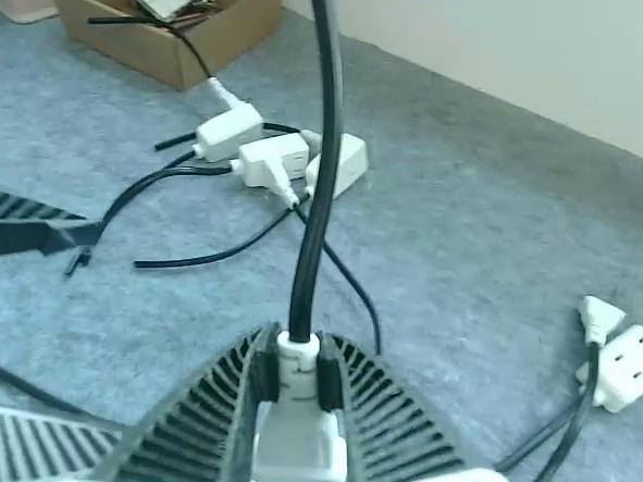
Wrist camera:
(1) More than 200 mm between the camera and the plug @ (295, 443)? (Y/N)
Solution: N
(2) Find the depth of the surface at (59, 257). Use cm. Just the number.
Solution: 32
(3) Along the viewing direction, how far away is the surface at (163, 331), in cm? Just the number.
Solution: 29
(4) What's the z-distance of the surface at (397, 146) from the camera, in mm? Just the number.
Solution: 402
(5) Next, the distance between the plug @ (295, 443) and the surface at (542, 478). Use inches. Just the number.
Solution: 7
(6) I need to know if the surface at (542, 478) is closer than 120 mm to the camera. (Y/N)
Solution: N
